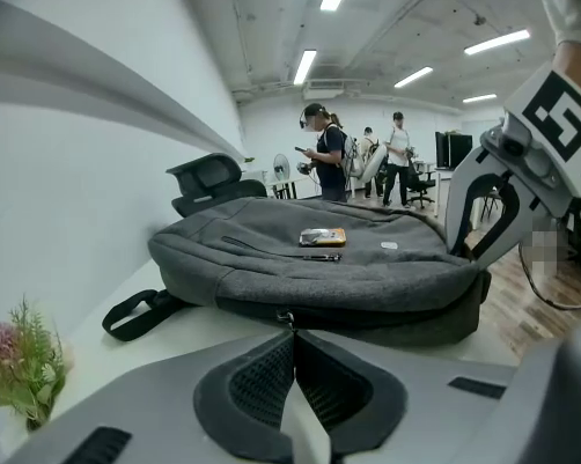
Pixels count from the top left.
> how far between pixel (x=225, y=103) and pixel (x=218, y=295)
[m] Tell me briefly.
Roughly 3.306 meters in a straight line.
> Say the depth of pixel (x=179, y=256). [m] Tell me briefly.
Somewhere near 0.177 meters.
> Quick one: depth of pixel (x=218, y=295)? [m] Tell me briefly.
0.131 meters, roughly.
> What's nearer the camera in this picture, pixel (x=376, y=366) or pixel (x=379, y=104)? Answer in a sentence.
The closer one is pixel (x=376, y=366).
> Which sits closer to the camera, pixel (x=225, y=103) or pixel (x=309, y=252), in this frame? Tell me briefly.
Pixel (x=309, y=252), it seems.
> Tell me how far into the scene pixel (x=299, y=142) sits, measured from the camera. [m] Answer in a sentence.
The depth is 4.231 meters.
